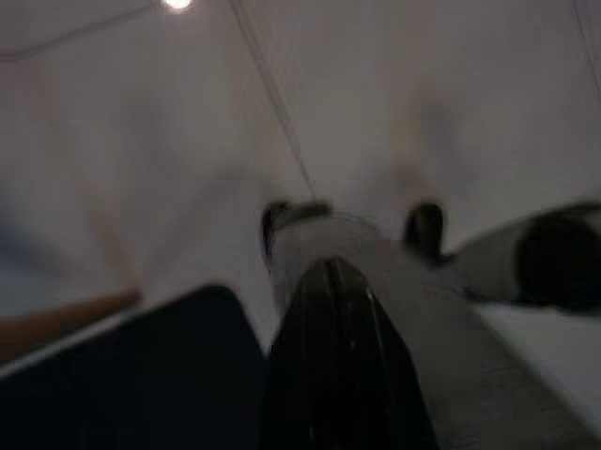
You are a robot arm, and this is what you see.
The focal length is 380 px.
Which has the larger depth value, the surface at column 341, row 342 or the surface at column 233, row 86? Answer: surface at column 233, row 86
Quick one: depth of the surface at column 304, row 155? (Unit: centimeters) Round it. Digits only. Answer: 60
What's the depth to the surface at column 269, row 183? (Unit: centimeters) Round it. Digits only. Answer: 59
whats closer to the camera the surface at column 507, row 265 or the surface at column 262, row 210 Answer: surface at column 507, row 265
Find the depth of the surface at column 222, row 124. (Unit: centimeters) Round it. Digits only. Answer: 57
